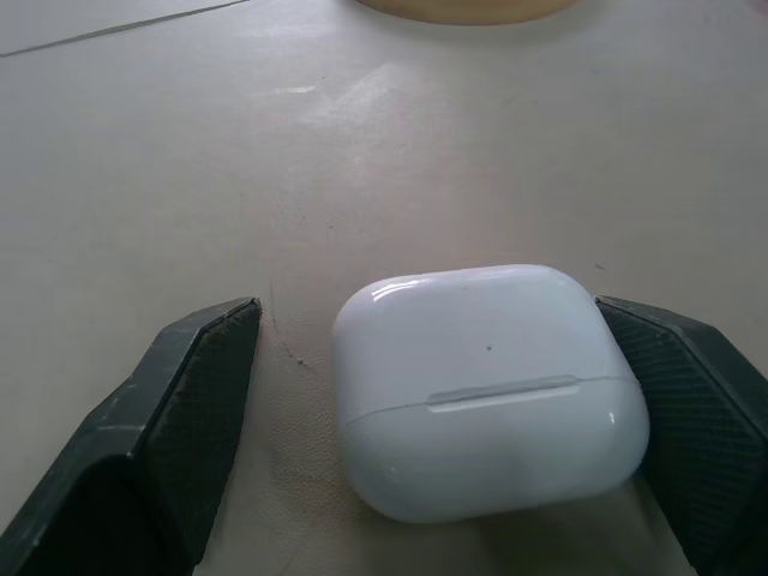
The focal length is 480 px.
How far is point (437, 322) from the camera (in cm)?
8.5
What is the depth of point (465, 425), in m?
0.072
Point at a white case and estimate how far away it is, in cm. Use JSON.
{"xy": [486, 384], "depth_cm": 7.6}
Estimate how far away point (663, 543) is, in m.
0.079
